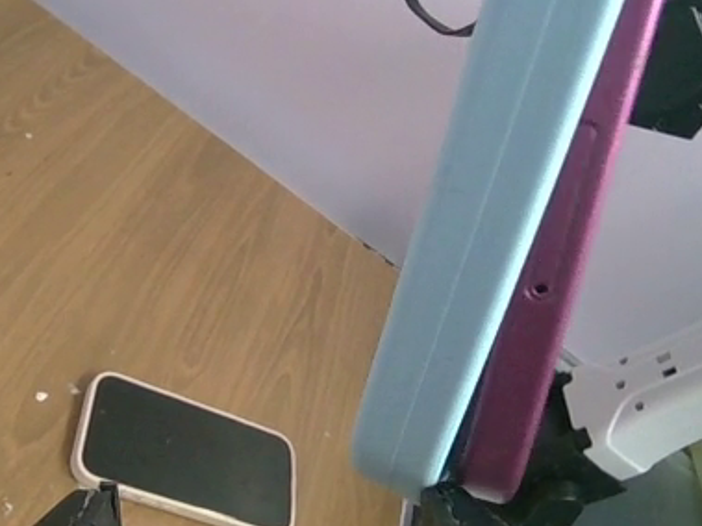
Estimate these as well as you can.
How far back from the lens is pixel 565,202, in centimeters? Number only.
8.8
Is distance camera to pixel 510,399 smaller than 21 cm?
yes
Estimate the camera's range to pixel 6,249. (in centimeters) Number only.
46.1
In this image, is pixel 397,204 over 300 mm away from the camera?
yes
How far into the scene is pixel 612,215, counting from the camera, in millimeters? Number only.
757
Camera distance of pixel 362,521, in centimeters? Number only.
52.4
